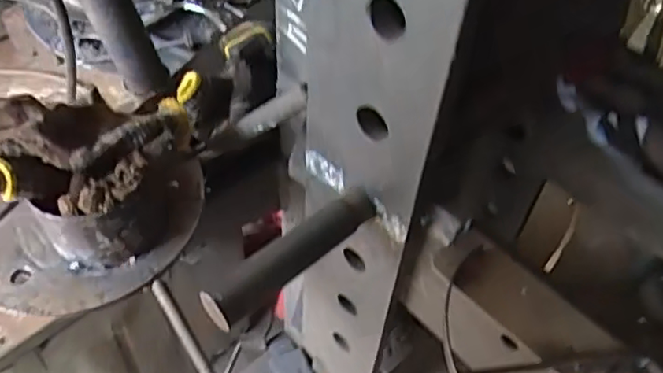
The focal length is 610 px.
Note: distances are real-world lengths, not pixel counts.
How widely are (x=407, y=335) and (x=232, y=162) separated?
1.222ft

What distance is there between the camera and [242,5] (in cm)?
89.1

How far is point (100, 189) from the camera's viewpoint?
49.8 cm

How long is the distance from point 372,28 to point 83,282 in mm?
347

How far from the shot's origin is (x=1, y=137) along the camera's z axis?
49.5 cm

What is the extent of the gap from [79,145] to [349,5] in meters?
0.259

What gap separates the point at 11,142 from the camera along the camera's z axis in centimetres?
50.0

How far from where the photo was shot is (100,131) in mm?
523

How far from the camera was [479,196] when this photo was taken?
0.810m

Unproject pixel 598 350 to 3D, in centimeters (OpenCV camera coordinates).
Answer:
(17.3, 10.7, 39.6)

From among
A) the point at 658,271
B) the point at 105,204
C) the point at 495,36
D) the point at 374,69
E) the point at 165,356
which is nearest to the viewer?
the point at 374,69

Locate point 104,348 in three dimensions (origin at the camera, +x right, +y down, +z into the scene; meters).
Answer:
(-0.373, 0.266, 1.000)

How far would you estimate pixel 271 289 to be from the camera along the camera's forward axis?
1.537ft

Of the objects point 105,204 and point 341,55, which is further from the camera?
point 105,204

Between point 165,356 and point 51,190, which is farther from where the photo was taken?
point 165,356

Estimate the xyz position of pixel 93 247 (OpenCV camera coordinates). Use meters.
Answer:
(-0.207, 0.053, 0.530)

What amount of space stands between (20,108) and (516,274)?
408 mm

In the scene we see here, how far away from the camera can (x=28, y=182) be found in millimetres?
528

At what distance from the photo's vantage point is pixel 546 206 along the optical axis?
0.797m

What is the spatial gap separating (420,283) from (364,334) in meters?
0.156

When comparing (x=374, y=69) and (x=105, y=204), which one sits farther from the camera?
(x=105, y=204)

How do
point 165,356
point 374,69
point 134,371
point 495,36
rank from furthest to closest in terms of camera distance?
point 165,356 → point 134,371 → point 495,36 → point 374,69

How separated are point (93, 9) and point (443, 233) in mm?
430
